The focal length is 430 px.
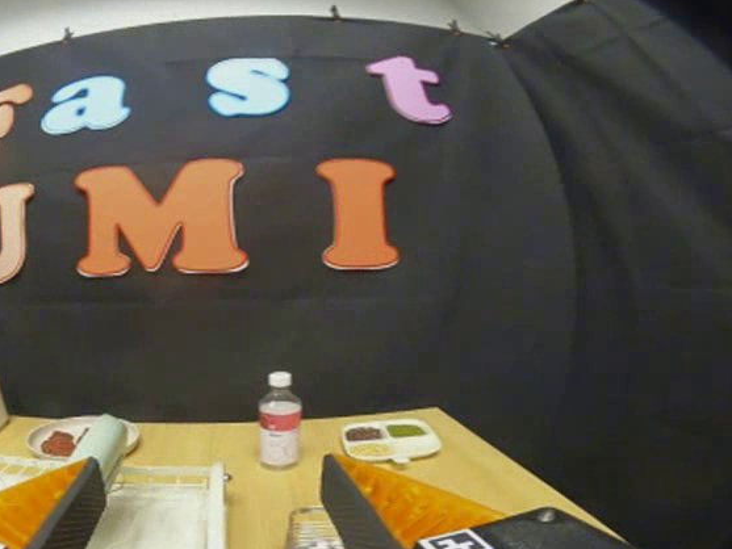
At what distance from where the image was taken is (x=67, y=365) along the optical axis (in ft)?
2.341

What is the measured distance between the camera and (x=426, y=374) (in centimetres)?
89.9

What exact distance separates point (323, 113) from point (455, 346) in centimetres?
62.9

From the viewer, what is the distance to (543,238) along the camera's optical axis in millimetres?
988

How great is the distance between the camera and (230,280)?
812 mm

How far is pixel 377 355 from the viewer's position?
0.876m

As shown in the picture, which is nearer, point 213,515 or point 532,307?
point 213,515

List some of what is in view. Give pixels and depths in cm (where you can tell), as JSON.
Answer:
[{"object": "round dish", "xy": [49, 441], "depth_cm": 51.9}, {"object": "clear bottle", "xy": [280, 420]}, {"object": "white wire dish rack", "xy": [149, 529]}, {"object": "upright pale plate", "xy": [104, 444]}]

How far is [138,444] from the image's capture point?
2.086 feet

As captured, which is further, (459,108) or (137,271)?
(459,108)

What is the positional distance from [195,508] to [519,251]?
34.46 inches

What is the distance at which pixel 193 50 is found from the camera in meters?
0.837

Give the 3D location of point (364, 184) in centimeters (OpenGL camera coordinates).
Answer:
(0.7, 21.4, -89.5)

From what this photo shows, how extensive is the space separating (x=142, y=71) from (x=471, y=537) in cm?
107.6

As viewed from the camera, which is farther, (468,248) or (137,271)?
(468,248)

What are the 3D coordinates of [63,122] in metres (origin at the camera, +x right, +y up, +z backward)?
(-0.637, 0.430, -0.748)

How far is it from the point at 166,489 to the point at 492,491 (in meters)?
0.443

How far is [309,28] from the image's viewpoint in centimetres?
91.2
